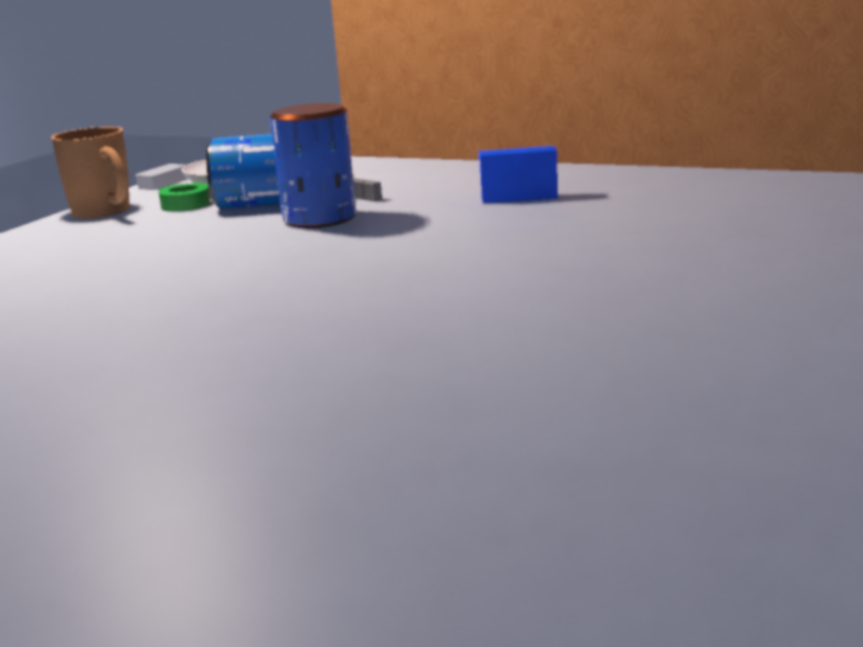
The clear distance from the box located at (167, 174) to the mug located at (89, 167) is 2.2 inches.
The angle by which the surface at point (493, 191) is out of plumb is 0 degrees.
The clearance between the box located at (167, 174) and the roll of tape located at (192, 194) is 2.9 inches.
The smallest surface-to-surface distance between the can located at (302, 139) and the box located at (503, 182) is 5.0 inches.
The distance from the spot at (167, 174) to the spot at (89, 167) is 5.9 inches.
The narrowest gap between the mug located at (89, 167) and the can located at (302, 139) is 6.5 inches.
